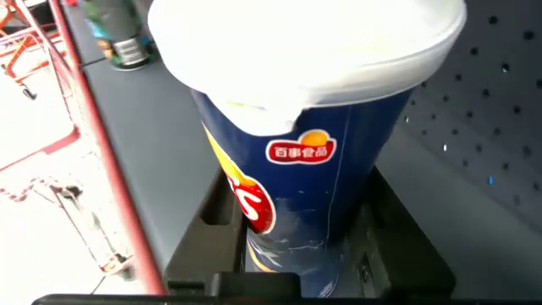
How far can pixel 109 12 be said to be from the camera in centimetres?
33.3

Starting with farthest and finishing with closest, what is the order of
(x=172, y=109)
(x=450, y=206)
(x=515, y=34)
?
(x=172, y=109)
(x=450, y=206)
(x=515, y=34)

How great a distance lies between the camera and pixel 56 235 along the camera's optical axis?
1226 millimetres

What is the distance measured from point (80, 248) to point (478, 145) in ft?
4.68

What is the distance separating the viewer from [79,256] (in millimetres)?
1163

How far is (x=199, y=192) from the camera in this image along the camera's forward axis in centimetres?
27.5

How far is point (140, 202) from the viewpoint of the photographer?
0.27 metres

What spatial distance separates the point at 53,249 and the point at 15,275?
0.15 m

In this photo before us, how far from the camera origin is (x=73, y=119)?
64.0 cm

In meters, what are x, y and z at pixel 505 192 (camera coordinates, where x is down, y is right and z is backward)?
(0.035, 0.215, -0.258)

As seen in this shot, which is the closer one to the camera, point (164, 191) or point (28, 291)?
point (164, 191)

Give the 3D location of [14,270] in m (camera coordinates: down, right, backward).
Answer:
(0.479, -1.070, -1.159)

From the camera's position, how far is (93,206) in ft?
4.21

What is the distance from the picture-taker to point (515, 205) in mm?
255

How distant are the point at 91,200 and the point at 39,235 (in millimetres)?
242

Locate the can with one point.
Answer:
[313, 169]

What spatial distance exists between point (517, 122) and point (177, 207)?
304 millimetres

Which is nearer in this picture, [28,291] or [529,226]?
[529,226]
